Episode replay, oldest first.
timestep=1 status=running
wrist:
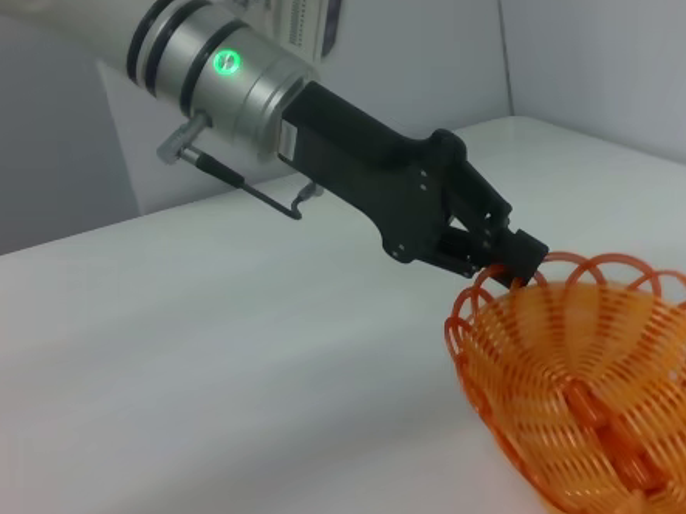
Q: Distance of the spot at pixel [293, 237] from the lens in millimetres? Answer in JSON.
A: {"answer_mm": 746}
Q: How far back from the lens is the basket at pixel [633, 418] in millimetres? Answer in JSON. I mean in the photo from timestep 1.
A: {"answer_mm": 414}
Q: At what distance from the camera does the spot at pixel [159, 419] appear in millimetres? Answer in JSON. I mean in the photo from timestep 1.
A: {"answer_mm": 517}
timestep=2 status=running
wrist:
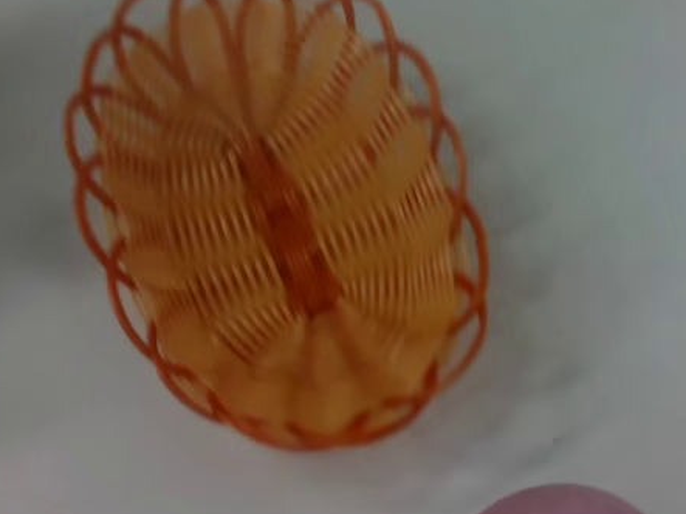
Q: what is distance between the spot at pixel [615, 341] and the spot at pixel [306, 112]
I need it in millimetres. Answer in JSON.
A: {"answer_mm": 139}
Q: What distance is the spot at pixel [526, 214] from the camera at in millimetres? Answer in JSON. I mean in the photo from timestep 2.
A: {"answer_mm": 345}
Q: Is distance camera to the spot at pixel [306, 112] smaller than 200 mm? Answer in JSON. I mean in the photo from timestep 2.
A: {"answer": false}
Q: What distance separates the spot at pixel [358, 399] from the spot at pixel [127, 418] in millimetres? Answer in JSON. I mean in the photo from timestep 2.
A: {"answer_mm": 82}
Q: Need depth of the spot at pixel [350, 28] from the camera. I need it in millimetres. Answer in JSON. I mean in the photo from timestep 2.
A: {"answer_mm": 336}
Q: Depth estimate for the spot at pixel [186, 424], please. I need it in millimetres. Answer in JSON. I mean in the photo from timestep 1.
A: {"answer_mm": 509}
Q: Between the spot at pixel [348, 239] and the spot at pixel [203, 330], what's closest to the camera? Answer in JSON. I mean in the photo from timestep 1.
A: {"answer": "spot at pixel [203, 330]"}
